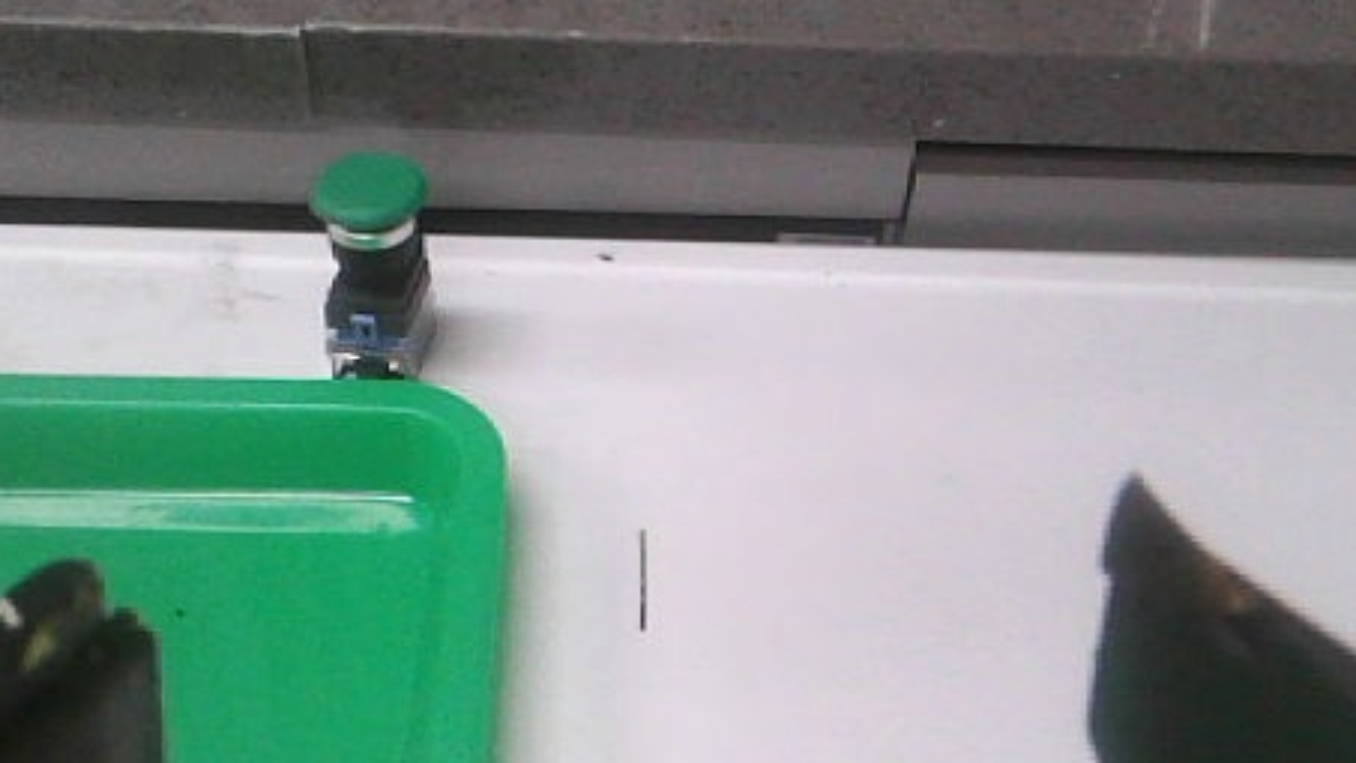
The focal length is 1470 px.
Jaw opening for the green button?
0.036 m.

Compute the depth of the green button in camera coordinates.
0.481 m.

